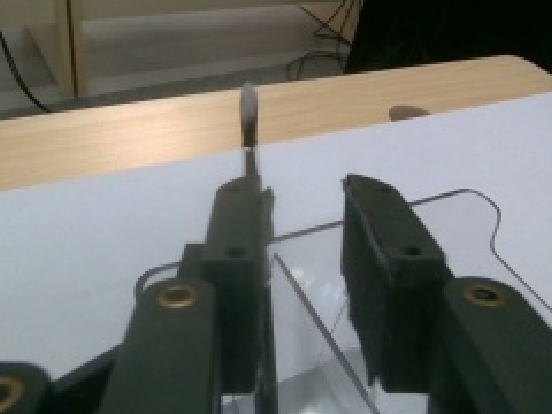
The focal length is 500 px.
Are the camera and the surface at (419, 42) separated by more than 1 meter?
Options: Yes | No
Yes
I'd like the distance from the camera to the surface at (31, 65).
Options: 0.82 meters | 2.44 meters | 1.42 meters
1.42 meters
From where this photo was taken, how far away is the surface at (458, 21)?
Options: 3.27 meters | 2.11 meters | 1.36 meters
1.36 meters
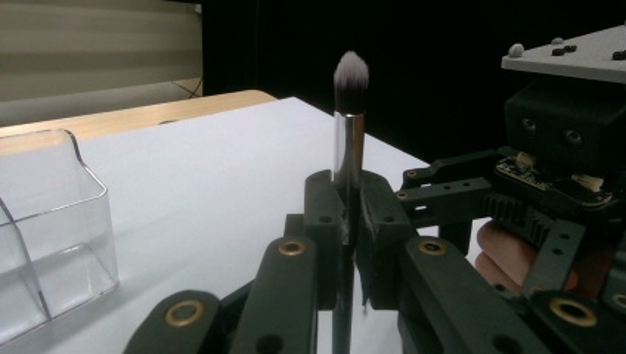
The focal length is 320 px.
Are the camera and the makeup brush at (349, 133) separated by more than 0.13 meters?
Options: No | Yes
No
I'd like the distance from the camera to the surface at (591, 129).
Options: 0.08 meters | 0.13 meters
0.13 meters
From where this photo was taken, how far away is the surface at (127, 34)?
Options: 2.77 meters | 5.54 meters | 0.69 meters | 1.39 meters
1.39 meters
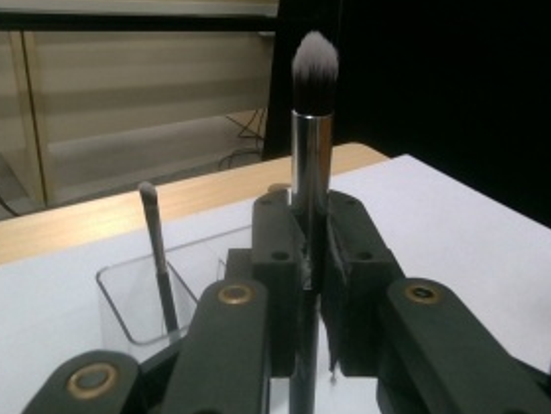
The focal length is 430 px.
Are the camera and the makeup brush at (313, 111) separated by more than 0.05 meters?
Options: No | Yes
Yes
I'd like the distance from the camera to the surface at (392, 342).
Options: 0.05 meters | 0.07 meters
0.07 meters
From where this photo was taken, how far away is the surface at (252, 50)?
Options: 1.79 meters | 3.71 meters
1.79 meters
